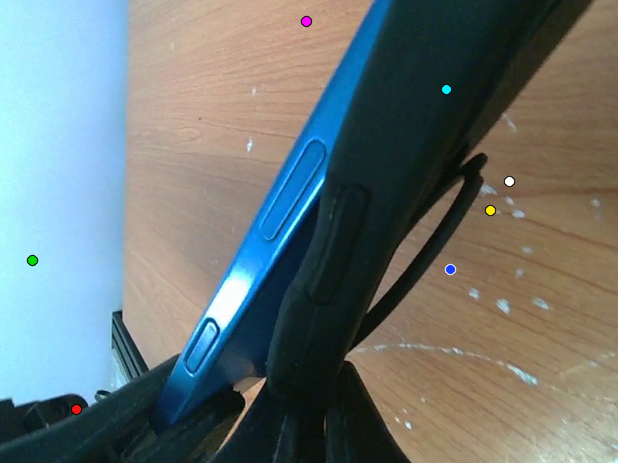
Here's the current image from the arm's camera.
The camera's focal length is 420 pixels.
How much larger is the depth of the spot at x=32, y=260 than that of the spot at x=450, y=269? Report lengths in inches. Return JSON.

{"estimate_in": 20.0}

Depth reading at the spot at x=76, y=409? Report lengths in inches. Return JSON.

{"estimate_in": 6.1}

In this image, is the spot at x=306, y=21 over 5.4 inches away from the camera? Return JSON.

{"estimate": true}

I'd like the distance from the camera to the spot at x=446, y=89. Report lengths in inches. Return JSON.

{"estimate_in": 1.9}

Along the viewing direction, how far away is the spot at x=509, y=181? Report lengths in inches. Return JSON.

{"estimate_in": 5.8}

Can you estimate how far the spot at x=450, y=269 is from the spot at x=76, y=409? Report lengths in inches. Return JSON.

{"estimate_in": 6.1}

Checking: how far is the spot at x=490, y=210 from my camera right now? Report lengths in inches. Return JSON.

{"estimate_in": 6.0}

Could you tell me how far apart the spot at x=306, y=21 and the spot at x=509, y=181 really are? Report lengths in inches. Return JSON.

{"estimate_in": 6.3}

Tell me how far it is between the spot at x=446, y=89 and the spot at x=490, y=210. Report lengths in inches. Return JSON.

{"estimate_in": 4.7}

